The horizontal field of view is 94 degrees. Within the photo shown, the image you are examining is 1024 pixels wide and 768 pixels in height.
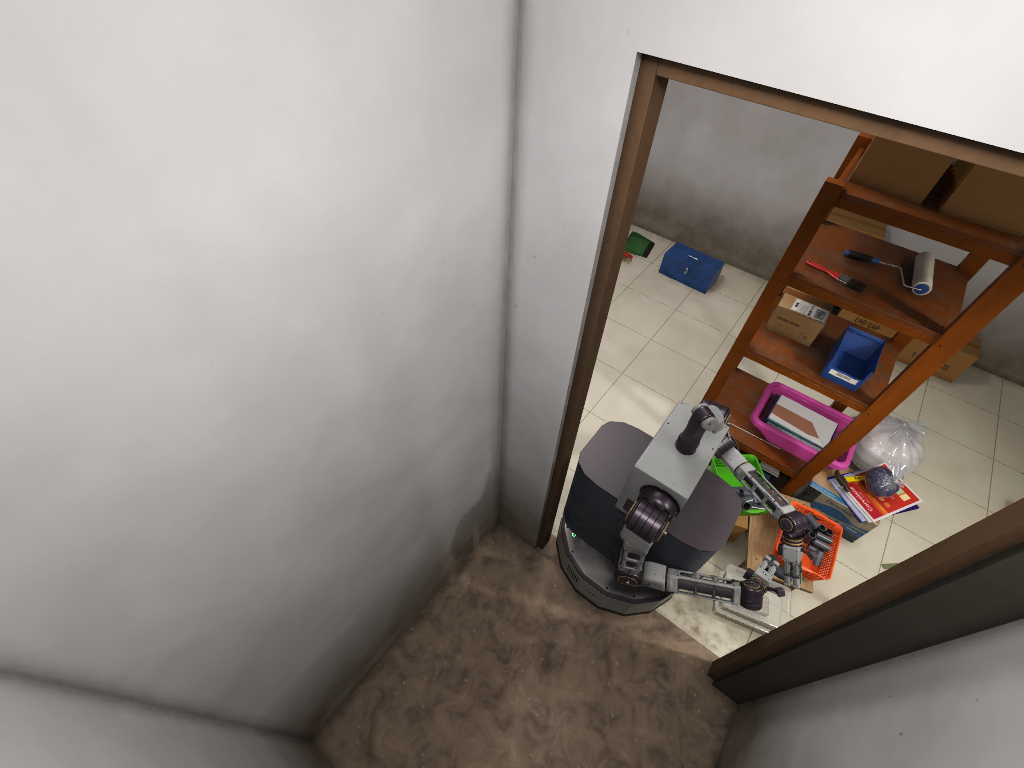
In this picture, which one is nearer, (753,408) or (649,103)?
(649,103)

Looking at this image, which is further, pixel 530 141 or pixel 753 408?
pixel 753 408

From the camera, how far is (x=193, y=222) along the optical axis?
1.841ft

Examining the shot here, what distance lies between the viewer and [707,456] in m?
1.52

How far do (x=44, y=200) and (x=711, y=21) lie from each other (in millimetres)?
809

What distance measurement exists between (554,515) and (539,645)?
0.55 metres

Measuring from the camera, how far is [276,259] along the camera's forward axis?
672 millimetres

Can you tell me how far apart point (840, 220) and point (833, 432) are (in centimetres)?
146.7

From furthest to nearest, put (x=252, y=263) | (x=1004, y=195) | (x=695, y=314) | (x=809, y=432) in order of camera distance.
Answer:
(x=695, y=314)
(x=809, y=432)
(x=1004, y=195)
(x=252, y=263)

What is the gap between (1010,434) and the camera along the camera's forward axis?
2.87 m

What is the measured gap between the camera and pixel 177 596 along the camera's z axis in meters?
0.85

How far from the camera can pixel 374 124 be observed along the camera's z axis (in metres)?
0.69

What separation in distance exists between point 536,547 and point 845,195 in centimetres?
187.0

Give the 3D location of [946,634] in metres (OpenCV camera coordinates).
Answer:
(0.951, 0.548, 1.041)

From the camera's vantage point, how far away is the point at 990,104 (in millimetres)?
540

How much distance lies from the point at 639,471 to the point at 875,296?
1130mm

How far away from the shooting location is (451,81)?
0.77m

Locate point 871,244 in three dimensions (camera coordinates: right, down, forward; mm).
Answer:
(1480, -574, 1958)

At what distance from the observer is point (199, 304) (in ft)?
2.02

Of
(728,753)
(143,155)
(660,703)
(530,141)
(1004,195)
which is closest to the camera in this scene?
(143,155)

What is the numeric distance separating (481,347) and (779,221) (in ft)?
10.25

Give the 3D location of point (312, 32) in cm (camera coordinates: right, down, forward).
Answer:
(-23.6, -41.5, 56.2)
